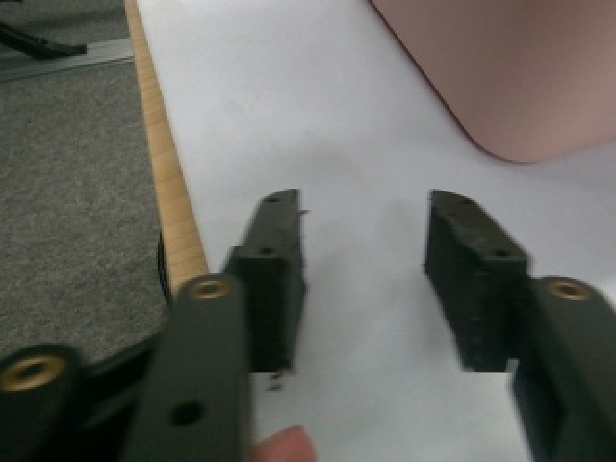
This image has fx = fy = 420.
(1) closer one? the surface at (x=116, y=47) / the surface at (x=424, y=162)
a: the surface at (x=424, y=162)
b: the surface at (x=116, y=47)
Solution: a: the surface at (x=424, y=162)
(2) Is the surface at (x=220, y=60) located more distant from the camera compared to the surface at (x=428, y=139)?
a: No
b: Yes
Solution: b: Yes
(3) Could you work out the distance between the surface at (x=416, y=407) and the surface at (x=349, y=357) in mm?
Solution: 21mm
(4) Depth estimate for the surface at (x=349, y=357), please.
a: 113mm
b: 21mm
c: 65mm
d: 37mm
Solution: a: 113mm
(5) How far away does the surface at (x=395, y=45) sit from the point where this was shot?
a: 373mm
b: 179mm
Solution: b: 179mm
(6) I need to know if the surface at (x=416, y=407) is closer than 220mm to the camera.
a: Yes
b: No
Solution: a: Yes
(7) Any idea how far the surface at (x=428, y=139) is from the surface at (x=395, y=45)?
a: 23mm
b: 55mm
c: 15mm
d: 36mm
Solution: b: 55mm
